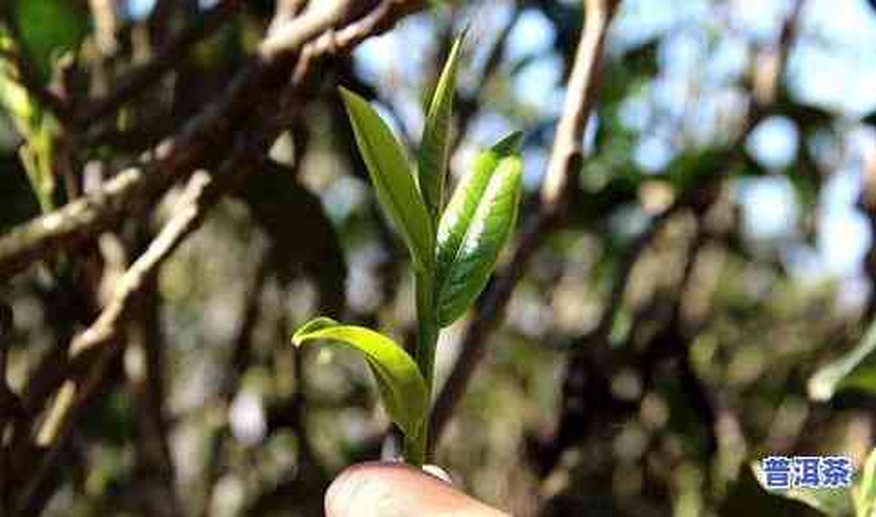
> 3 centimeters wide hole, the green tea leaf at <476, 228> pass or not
yes
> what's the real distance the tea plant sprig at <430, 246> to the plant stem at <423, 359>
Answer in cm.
2.0 centimeters
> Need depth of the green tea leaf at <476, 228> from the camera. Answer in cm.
41.5 centimeters
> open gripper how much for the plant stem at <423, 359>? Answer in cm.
0.3 centimeters
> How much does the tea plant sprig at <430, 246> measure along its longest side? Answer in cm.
7.4 centimeters
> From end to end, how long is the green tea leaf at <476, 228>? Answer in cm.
3.6 centimeters
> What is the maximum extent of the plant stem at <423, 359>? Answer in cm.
3.4 centimeters
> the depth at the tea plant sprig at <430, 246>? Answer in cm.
40.3 centimeters
